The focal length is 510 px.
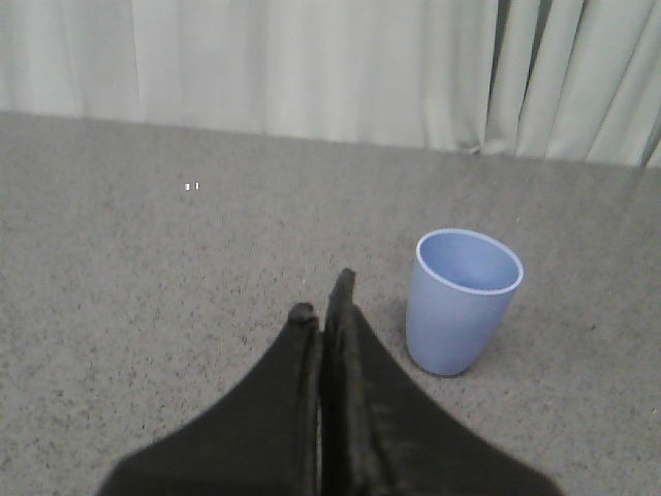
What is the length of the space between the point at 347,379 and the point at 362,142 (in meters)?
0.731

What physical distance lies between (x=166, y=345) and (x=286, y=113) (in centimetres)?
44.7

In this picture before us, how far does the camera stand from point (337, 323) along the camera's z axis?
111 millimetres

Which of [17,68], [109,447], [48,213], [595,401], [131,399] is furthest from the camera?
[17,68]

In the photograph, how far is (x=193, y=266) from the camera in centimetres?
50.5

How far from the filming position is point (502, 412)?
39.7cm

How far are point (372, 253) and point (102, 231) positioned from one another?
286mm

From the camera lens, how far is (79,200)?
1.896 ft

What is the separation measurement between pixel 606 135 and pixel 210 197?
2.054ft

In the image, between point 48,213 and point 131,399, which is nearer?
point 131,399

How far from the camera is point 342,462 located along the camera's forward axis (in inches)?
2.98

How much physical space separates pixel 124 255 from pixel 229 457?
48.6 cm

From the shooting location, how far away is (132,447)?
344mm

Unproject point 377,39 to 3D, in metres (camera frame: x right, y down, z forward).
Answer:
(0.064, -0.258, 0.708)

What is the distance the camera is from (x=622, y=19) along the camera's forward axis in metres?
0.707

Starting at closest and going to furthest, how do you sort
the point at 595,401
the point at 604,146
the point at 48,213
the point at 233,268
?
the point at 595,401, the point at 233,268, the point at 48,213, the point at 604,146

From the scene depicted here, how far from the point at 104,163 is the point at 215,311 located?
0.313 metres

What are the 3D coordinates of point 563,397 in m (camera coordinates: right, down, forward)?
(0.189, 0.140, 0.416)

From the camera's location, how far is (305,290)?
490 mm

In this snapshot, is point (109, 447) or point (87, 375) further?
point (87, 375)

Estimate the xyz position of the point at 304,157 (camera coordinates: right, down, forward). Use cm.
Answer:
(-3.9, -9.8, 73.2)

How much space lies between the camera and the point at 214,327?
17.33 inches

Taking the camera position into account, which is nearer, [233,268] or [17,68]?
[233,268]
